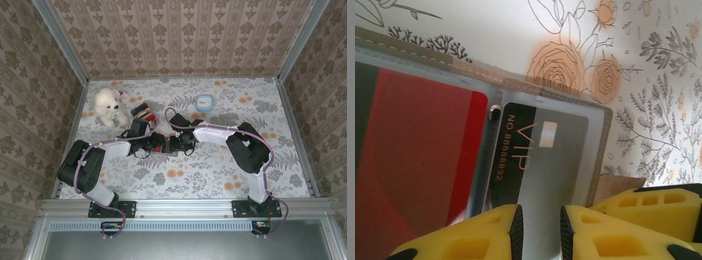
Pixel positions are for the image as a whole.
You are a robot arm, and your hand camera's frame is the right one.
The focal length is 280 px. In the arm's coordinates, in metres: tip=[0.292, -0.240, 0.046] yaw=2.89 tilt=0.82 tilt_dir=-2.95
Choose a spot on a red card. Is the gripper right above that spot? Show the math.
Red card: pixel (400, 166)
Spot straight below the gripper: (507, 200)
Offset right in the image: about -0.038 m
Offset up in the image: about 0.022 m
Image right, in the arm's axes = (cos(yaw), sin(yaw)) = (cos(2.89), sin(2.89)) = (-0.969, 0.249)
Image up, in the arm's axes = (-sin(yaw), cos(yaw)) = (-0.249, -0.969)
Move = offset right * image right + offset up * image up = -0.038 * (-0.969, 0.249) + 0.022 * (-0.249, -0.969) = (0.031, -0.031) m
New position = tip + move = (0.292, -0.240) + (0.031, -0.031) = (0.323, -0.271) m
Distance to move = sqrt(0.031^2 + (-0.031)^2) = 0.044 m
Lined up (within 0.02 m)? 0.044 >= 0.02, so no
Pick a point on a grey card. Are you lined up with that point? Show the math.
Grey card: pixel (545, 159)
Spot straight below the gripper: (507, 200)
Offset right in the image: about 0.021 m
Offset up in the image: about 0.013 m
Image right, in the arm's axes = (cos(yaw), sin(yaw)) = (cos(2.89), sin(2.89)) = (-0.969, 0.249)
Image up, in the arm's axes = (-sin(yaw), cos(yaw)) = (-0.249, -0.969)
Move = offset right * image right + offset up * image up = 0.021 * (-0.969, 0.249) + 0.013 * (-0.249, -0.969) = (-0.024, -0.007) m
New position = tip + move = (0.292, -0.240) + (-0.024, -0.007) = (0.268, -0.247) m
Distance to move = sqrt((-0.024)^2 + (-0.007)^2) = 0.025 m
Lined up (within 0.02 m)? 0.025 >= 0.02, so no
